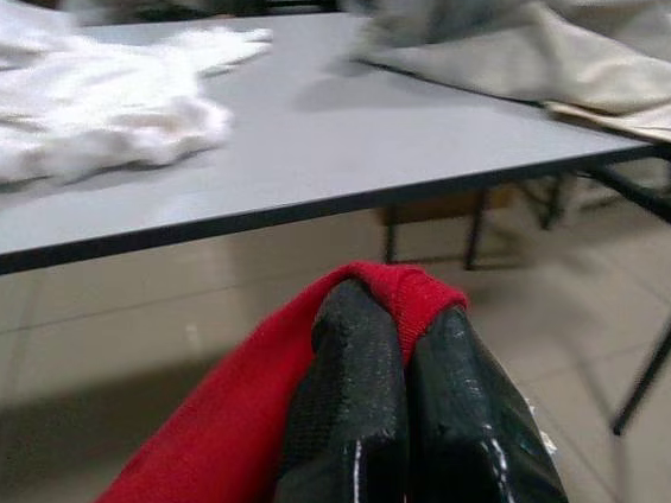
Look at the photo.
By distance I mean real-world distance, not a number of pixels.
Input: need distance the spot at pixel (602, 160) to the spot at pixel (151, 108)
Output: 0.394 meters
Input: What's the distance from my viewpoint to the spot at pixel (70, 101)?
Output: 0.470 meters
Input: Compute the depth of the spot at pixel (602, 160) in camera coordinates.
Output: 0.421 meters
